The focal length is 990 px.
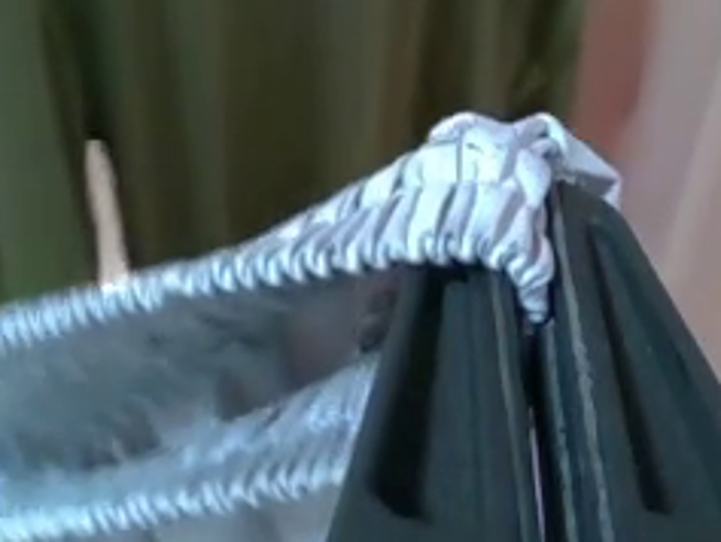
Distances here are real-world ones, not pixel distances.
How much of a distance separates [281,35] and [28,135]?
0.15m

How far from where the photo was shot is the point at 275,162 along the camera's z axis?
0.64 m

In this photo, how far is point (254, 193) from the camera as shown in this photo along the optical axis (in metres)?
0.64

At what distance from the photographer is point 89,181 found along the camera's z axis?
571 millimetres

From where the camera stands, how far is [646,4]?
653mm

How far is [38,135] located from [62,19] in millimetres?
61

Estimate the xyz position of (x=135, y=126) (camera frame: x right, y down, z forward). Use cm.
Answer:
(-12.5, -8.1, 56.4)

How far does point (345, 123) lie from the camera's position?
2.070 ft

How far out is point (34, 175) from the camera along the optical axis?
53.3 cm

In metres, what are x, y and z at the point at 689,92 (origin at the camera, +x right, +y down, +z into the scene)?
(0.229, -0.124, 0.667)

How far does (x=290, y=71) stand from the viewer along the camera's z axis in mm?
603

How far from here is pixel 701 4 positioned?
628 mm

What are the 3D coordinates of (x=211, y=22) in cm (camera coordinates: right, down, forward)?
(-8.1, -13.8, 55.2)

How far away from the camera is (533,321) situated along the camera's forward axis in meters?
0.11
